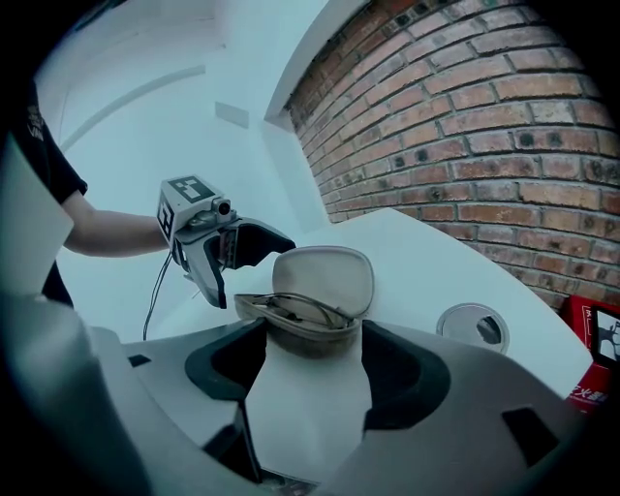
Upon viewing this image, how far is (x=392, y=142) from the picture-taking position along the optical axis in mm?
375

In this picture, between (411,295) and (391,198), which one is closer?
(411,295)

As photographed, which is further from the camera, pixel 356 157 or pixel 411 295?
pixel 356 157

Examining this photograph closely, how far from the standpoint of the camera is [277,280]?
231 mm

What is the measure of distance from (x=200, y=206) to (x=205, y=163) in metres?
0.820

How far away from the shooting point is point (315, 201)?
0.849 metres

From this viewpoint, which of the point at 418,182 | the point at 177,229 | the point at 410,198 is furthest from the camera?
the point at 410,198

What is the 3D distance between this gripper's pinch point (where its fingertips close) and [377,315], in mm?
92

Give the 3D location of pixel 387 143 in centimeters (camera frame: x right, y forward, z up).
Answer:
(25.2, 38.9, 34.4)

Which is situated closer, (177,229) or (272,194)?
(177,229)

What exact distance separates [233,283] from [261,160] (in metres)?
0.687

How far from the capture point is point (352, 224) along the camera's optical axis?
486 mm

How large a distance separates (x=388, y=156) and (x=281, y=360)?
1.938 feet

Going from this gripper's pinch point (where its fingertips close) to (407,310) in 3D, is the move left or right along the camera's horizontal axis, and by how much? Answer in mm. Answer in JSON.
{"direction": "right", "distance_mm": 110}

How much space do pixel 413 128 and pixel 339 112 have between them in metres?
0.308

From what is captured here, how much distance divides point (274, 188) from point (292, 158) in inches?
8.06

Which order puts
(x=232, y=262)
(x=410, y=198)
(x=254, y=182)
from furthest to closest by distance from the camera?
1. (x=254, y=182)
2. (x=410, y=198)
3. (x=232, y=262)

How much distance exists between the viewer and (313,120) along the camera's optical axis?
578 millimetres

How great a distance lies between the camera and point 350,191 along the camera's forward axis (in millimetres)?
641

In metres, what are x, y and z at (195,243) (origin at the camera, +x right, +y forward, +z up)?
(-0.123, 0.131, 0.005)

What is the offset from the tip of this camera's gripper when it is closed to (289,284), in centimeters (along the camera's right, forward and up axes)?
(-2.7, 11.4, -0.3)

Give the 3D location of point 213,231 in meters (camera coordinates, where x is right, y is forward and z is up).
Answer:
(-0.119, 0.159, 0.021)

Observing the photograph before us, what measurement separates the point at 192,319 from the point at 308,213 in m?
0.741

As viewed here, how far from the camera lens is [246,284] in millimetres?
367

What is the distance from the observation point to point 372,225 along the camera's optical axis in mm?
405

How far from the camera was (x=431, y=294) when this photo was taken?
134 millimetres

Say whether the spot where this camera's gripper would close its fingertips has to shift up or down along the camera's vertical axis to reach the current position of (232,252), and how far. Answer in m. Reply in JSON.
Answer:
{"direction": "up", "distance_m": 0.046}
